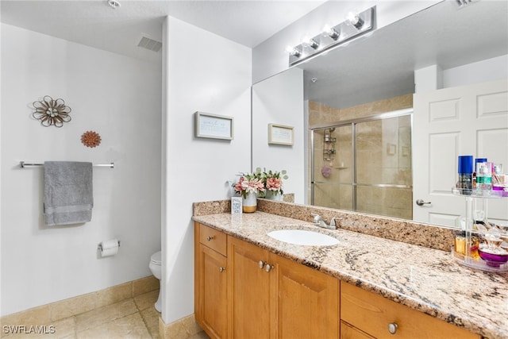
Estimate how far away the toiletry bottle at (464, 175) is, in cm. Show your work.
Opposite edges: (465, 155), (465, 194)
Physical span ≈ 17.0 cm
Span in the image = 194 − 155 = 39 px
Focal length ≈ 240 px
Depth = focal length × physical span / span in the image = 240 × 17.0 / 39 = 104.6 cm
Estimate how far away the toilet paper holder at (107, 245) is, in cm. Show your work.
Opposite edges: (98, 246), (120, 242)
Physical span ≈ 20.5 cm
Span in the image = √((120 − 98)² + (246 − 242)²) = 22 px
Depth = focal length × physical span / span in the image = 240 × 20.5 / 22 = 223.6 cm
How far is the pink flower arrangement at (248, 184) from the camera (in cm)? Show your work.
Opposite edges: (231, 185), (264, 185)
Physical span ≈ 27.8 cm
Span in the image = 264 − 231 = 33 px
Depth = focal length × physical span / span in the image = 240 × 27.8 / 33 = 202.2 cm
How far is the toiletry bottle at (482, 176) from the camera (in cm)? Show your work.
Opposite edges: (484, 161), (484, 195)
Physical span ≈ 13.7 cm
Span in the image = 195 − 161 = 34 px
Depth = focal length × physical span / span in the image = 240 × 13.7 / 34 = 96.7 cm
